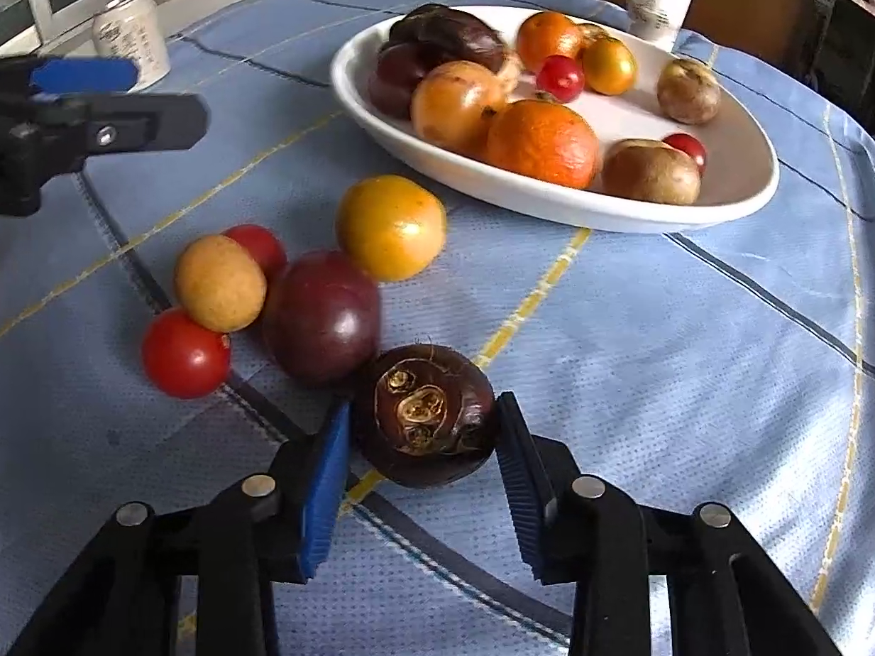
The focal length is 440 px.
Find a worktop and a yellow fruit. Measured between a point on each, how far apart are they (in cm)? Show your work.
Worktop: at (670, 363), depth ~ 14.0 cm
Yellow fruit: at (391, 226), depth ~ 13.9 cm
Difference in the image plane ~ 11.0 cm
Depth difference = 14.0 - 13.9 = 0.1 cm
Straight-line distance = sqrt(difference in the image plane**2 + depth difference**2) = sqrt(11.0**2 + 0.1**2) = 11.0 cm
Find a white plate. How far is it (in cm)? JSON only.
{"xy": [563, 214], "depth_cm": 15.0}
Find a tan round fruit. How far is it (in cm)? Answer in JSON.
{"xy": [218, 281], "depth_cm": 11.0}
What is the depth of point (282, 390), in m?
0.14
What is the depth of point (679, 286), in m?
0.16
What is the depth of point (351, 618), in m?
0.09
